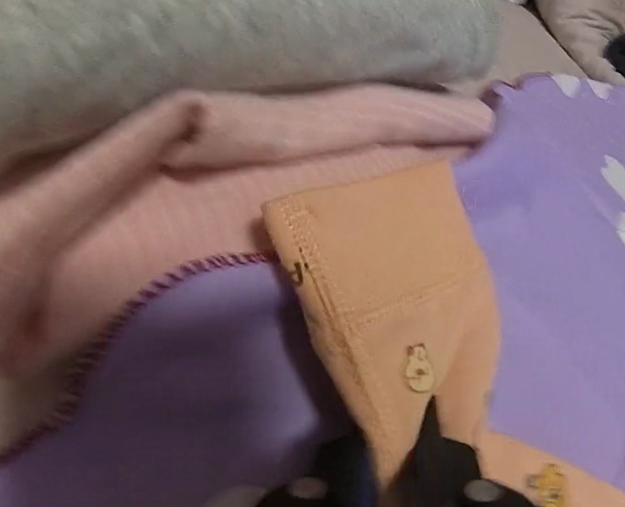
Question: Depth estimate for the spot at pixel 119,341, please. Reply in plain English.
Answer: The range from the camera to the spot at pixel 119,341 is 9.2 centimeters.

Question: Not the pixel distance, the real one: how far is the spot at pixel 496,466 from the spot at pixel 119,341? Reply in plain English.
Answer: The real-world distance between the spot at pixel 496,466 and the spot at pixel 119,341 is approximately 12.2 centimeters.

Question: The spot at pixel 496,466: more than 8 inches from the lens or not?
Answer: nope

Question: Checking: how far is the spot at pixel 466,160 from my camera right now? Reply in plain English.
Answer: Relative to the camera, the spot at pixel 466,160 sits at a depth of 16.7 centimeters.

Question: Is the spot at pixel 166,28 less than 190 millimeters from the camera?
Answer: yep

